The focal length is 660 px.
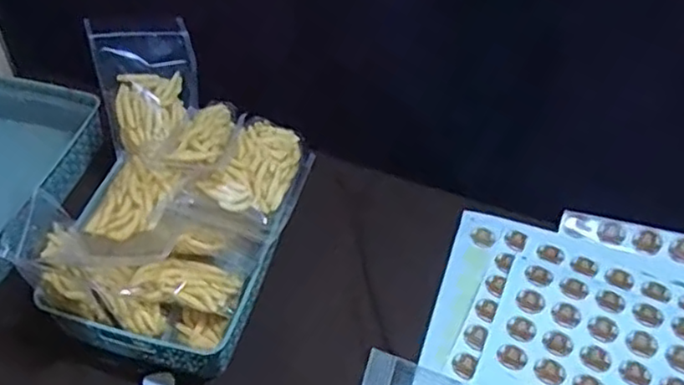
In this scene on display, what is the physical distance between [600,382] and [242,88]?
1.858ft

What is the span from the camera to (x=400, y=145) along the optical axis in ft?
2.910

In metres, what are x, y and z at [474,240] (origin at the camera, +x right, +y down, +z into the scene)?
(0.160, 0.059, 0.858)

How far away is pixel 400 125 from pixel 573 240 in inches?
10.04

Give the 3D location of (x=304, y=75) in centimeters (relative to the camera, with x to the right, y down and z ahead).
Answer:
(-5.3, -15.5, 87.7)

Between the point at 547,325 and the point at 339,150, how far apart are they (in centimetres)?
33.1

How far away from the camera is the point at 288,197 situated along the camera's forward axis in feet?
2.560

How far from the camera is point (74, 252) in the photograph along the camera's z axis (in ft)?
2.319

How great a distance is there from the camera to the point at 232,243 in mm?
768

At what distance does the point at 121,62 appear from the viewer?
838mm

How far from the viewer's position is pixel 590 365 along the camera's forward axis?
75.4 centimetres

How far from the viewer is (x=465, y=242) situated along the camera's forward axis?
2.813ft

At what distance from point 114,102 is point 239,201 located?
24.4 cm

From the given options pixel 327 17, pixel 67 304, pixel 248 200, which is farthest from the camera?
pixel 327 17

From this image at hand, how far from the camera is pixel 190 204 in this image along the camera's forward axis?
0.735 meters

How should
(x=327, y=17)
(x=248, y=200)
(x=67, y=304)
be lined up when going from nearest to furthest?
(x=67, y=304) → (x=248, y=200) → (x=327, y=17)

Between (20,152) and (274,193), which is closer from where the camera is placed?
(274,193)

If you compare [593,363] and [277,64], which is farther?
[277,64]

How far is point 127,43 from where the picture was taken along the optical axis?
0.850m

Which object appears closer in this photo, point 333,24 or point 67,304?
point 67,304

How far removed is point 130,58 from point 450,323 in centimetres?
51.5

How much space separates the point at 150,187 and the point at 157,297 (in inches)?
5.10

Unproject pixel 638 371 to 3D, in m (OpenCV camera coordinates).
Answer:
(0.305, 0.187, 0.752)
